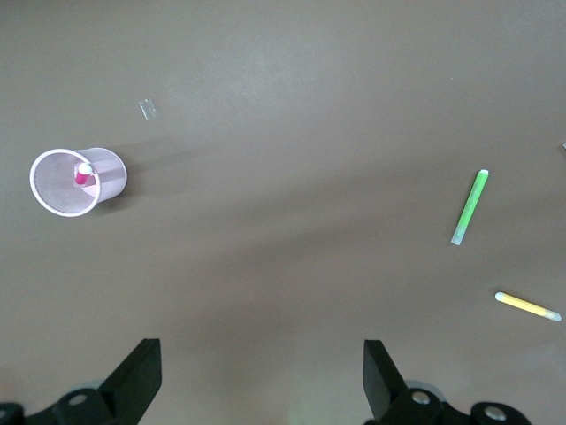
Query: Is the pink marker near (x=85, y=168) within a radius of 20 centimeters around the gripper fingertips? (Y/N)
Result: N
